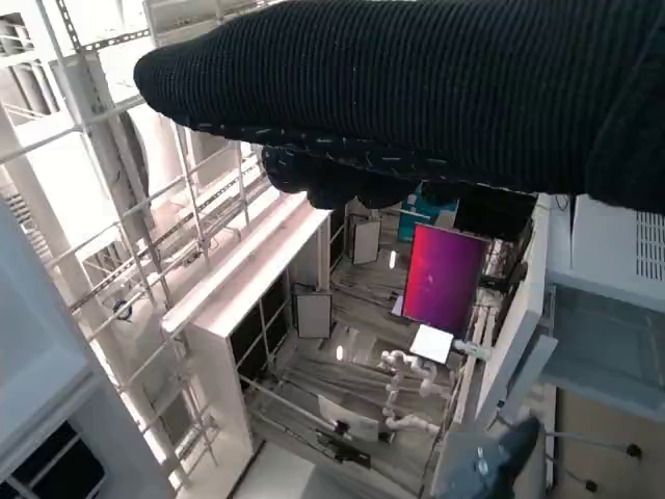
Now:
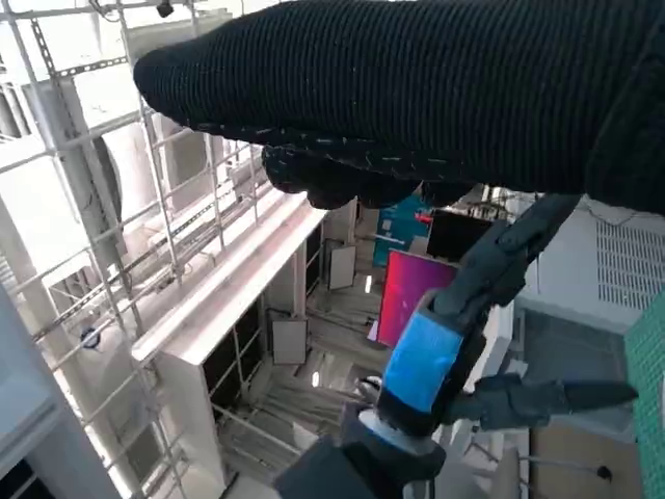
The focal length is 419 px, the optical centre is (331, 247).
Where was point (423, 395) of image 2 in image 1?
moved
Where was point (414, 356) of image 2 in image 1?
moved
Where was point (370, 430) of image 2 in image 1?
moved
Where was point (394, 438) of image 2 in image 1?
moved
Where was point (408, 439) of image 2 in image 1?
moved
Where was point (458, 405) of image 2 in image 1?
moved
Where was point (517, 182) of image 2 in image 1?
on the gripper
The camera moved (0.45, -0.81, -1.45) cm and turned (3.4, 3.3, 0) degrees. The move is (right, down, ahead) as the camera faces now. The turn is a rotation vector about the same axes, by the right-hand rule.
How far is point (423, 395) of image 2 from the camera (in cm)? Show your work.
In image 1: it moved, so can't triangulate
Estimated depth: about 22.7 cm
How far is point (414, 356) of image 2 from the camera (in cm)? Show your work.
In image 1: it moved, so can't triangulate
Estimated depth: about 22.8 cm
